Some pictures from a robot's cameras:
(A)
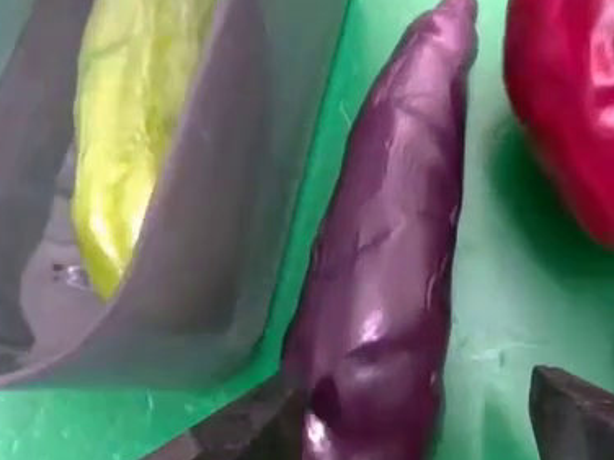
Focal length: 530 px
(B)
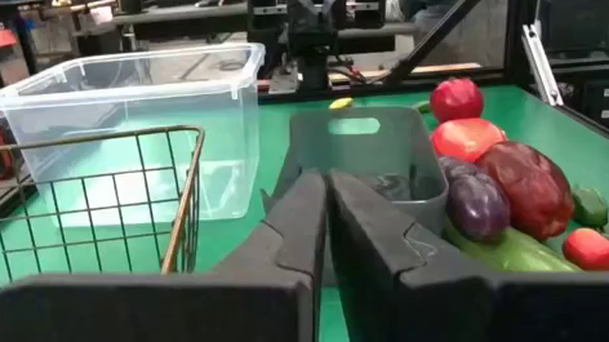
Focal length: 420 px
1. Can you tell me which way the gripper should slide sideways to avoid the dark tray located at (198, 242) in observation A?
right
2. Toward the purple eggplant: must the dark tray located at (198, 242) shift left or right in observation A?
right
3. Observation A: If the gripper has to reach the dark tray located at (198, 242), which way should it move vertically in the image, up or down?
up
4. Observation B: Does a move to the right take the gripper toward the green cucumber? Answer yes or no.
yes
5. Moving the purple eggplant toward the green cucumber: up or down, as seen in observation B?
down
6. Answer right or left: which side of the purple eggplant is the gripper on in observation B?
left
